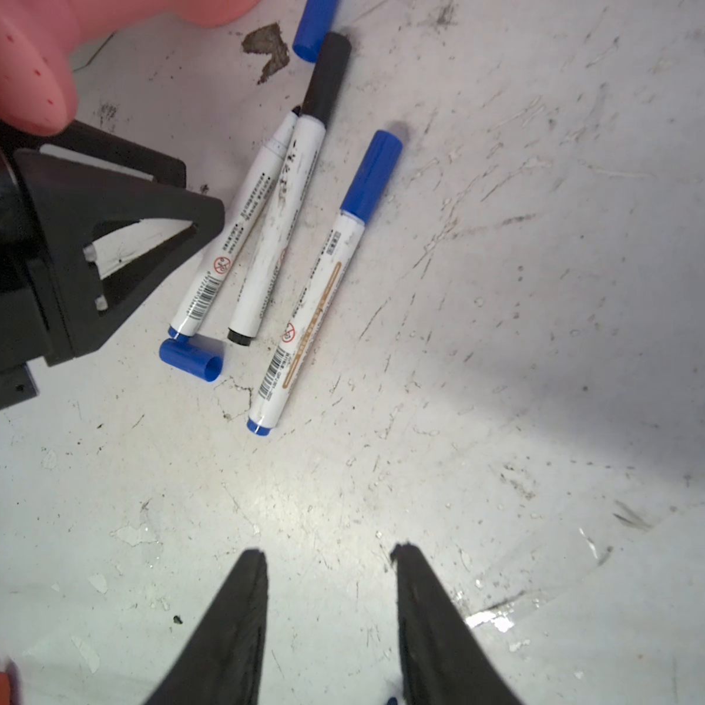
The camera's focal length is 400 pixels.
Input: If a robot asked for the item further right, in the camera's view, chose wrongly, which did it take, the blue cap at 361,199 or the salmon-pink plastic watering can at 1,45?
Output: the salmon-pink plastic watering can
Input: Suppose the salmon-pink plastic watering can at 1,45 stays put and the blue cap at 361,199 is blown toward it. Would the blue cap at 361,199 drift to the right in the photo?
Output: no
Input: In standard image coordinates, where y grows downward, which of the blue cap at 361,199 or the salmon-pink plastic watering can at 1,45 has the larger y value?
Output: the blue cap
